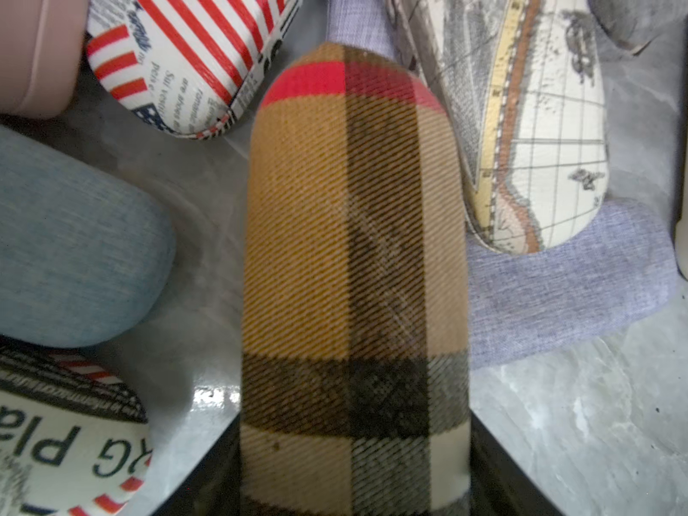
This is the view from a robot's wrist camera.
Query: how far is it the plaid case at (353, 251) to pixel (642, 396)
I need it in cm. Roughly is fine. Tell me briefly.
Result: Around 24cm, point to point.
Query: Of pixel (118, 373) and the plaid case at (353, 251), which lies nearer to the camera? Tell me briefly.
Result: That would be the plaid case at (353, 251).
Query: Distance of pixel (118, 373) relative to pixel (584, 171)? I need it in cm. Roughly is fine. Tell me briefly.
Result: They're about 20cm apart.
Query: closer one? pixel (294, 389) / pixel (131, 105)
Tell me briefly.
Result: That's pixel (294, 389).
